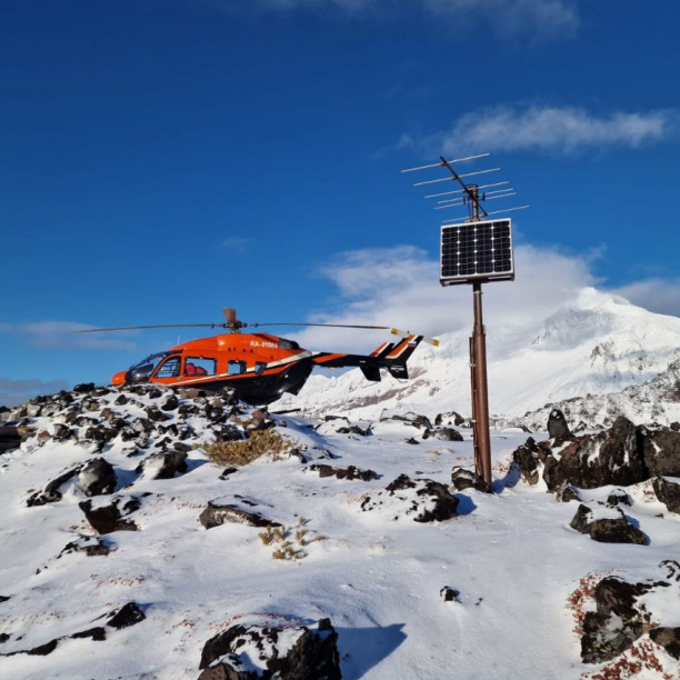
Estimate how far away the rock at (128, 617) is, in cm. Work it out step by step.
Opposite edges: (106, 626), (142, 608)
Real size: about 33.1 cm
Size in the image = sqrt((142 - 106)^2 + (626 - 608)^2) = 40 px
Focal length: about 570 px
Depth = focal length * real size / size in the image = 570 * 33.1 / 40 = 471.7 cm
